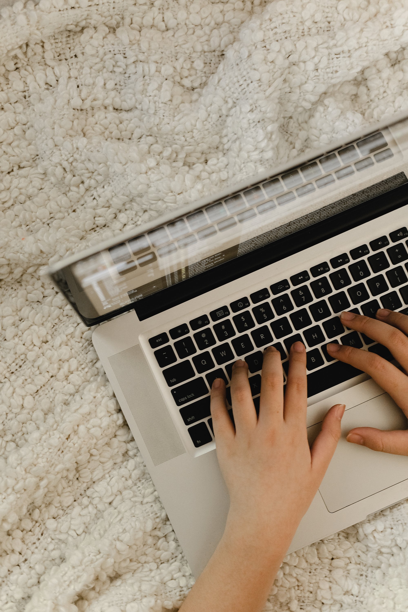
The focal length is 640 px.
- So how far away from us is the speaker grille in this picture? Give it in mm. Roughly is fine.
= 564
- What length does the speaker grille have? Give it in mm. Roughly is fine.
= 103
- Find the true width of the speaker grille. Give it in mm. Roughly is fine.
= 29
